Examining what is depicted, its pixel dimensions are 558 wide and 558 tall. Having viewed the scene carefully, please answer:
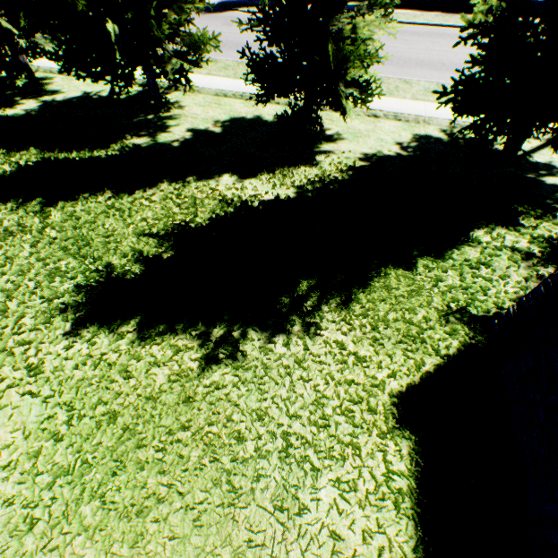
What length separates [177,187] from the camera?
6.46 meters

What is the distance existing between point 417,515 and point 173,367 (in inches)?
112

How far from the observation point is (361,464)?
2.80 metres

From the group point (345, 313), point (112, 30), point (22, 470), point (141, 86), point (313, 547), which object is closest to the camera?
point (313, 547)

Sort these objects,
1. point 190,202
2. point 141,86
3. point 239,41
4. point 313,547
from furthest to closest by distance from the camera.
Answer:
point 239,41 > point 141,86 > point 190,202 > point 313,547

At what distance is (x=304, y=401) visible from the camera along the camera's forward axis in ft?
10.3

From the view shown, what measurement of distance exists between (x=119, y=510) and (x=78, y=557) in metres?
0.38

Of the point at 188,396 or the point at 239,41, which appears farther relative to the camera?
the point at 239,41

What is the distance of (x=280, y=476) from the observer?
272 centimetres

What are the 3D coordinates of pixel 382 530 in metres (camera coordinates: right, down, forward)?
(0.86, 2.11, 2.41)

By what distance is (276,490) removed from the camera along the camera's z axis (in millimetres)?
2593

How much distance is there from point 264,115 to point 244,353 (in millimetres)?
8692

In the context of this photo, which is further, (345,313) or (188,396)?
(345,313)

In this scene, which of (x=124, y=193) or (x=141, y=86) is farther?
(x=141, y=86)

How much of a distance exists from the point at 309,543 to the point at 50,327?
12.4 ft

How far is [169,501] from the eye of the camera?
255cm

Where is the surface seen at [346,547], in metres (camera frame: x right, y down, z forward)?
(0.55, 2.23, 2.38)

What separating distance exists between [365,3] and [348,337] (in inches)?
1029

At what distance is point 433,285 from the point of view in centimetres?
442

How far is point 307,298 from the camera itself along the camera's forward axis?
4167mm

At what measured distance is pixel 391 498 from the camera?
102 inches

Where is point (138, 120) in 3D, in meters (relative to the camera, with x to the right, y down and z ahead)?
(-4.62, -5.19, 9.36)

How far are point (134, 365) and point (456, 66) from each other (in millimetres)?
16245
